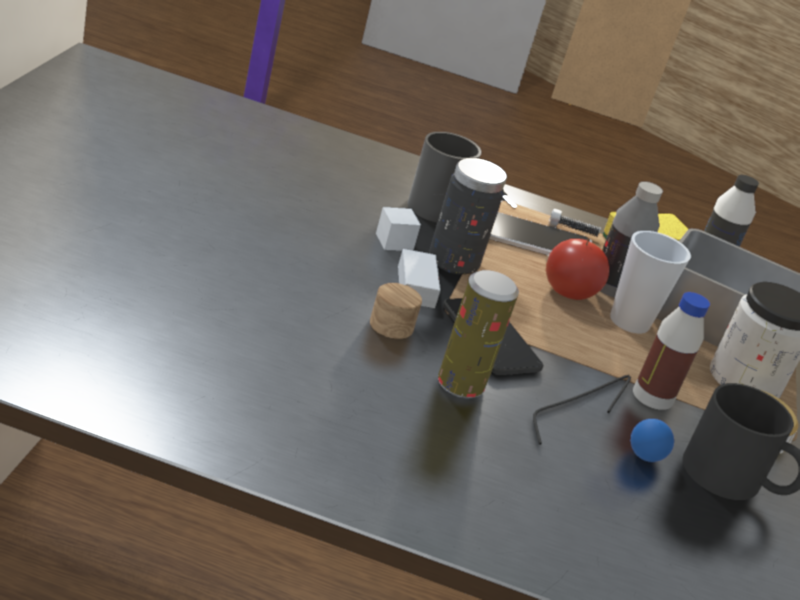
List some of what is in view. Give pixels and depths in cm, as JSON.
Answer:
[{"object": "mug", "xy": [739, 449], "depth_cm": 116.3}]

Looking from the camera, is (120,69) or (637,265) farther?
(120,69)

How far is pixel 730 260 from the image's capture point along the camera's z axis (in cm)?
153.0

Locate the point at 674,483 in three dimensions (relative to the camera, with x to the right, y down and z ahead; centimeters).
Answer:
(28.4, 19.0, 119.4)

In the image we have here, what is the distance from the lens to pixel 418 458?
3.701 feet

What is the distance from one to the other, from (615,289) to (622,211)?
10.3 centimetres

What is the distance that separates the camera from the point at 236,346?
1.209 meters

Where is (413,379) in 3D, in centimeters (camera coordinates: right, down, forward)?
(1.4, 8.5, 123.6)

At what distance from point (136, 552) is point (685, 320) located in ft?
3.783

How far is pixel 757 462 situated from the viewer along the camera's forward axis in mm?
1169

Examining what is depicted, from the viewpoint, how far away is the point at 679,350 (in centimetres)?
125.7

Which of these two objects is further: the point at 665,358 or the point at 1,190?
the point at 1,190

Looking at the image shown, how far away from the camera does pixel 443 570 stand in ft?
3.353

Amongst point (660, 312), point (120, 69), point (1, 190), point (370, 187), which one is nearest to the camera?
point (1, 190)

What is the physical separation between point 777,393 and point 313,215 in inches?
24.02

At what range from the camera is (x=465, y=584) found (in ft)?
3.358

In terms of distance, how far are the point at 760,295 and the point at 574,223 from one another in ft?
1.140

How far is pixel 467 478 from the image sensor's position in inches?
44.12
